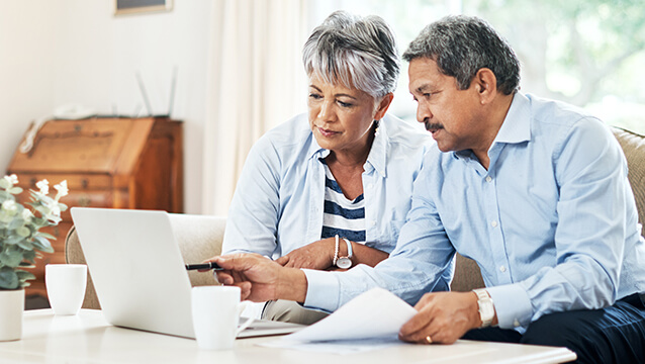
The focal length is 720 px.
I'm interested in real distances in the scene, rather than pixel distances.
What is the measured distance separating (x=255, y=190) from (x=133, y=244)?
2.16 feet

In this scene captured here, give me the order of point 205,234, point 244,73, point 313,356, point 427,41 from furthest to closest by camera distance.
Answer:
1. point 244,73
2. point 205,234
3. point 427,41
4. point 313,356

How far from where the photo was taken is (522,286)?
126cm

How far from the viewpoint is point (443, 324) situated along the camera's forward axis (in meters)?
1.10

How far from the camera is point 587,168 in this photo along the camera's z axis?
1.35 meters

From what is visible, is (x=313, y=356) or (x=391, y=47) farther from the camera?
(x=391, y=47)

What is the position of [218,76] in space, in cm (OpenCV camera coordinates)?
(-53, -54, 366)

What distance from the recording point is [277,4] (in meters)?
3.45

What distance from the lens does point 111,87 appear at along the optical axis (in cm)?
420

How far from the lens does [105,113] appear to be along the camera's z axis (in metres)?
4.19

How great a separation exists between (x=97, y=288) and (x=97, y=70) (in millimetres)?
3210

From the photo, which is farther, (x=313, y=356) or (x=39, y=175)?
(x=39, y=175)

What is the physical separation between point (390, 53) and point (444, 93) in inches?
13.3

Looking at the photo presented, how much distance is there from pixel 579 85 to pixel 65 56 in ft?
9.63

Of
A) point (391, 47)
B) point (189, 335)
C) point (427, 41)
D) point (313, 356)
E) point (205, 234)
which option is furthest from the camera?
point (205, 234)

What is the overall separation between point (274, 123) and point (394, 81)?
5.53 ft

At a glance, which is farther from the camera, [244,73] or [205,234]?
[244,73]

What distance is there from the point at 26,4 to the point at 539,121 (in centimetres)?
354

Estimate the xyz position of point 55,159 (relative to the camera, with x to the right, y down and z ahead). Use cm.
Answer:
(-137, -12, 368)

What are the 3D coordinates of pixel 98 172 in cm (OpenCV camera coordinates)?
(-108, -5, 348)

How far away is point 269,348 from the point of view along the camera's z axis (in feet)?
3.36

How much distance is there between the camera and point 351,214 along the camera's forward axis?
5.95 ft

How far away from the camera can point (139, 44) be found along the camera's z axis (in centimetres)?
410
